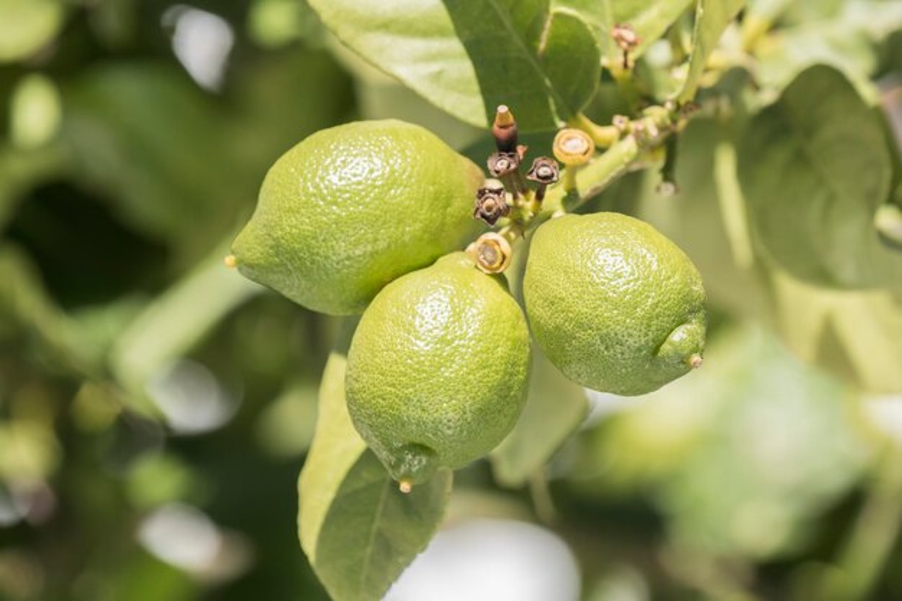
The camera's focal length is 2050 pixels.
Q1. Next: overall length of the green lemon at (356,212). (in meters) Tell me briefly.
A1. Estimated 0.073 m.

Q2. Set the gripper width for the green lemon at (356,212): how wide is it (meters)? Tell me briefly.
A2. 0.047 m or so.

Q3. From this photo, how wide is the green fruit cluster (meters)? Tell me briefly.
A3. It's about 0.128 m across.

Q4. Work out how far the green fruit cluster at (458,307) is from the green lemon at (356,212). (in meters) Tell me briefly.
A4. Close to 0.044 m.

